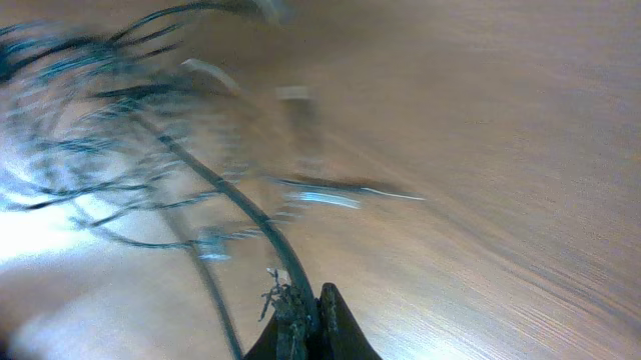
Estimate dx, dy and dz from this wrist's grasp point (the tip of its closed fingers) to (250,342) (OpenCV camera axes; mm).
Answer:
(-62, 117, 205)

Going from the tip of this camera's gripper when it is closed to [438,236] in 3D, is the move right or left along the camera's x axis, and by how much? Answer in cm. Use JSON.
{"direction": "right", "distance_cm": 10.7}

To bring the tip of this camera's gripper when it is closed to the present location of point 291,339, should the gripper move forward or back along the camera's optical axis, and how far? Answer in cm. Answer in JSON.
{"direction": "back", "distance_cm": 3.3}

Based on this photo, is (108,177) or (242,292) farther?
(108,177)

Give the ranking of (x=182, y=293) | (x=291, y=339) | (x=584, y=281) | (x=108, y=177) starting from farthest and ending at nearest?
(x=108, y=177)
(x=182, y=293)
(x=584, y=281)
(x=291, y=339)

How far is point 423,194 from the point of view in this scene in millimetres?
292

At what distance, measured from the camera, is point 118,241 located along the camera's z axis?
0.330m

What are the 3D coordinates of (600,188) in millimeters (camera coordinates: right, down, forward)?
(239, 8, 272)

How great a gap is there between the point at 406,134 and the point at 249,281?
0.201 meters

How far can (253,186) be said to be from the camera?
0.315 metres

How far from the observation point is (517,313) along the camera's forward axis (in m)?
0.271

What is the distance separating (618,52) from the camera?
28.0 centimetres

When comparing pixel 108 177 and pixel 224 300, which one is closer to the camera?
pixel 224 300

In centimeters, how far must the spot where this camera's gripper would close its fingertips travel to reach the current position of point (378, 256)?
20.8

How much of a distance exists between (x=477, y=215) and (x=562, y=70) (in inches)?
5.90

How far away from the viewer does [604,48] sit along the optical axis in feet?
0.927

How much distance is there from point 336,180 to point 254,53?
0.154m

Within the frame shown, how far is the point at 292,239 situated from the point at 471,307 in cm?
16.6

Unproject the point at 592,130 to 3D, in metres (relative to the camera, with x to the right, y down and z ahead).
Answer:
(0.237, -0.042, 0.277)

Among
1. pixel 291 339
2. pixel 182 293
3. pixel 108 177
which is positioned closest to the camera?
pixel 291 339

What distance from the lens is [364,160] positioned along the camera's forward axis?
0.302 meters

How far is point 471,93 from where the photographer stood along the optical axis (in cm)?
29.5

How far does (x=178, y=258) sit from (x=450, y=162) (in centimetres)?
27.3

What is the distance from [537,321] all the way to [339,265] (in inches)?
6.73

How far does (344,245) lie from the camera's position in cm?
29.7

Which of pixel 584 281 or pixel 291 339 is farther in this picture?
pixel 584 281

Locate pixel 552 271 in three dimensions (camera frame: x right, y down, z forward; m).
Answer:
(0.197, 0.078, 0.270)
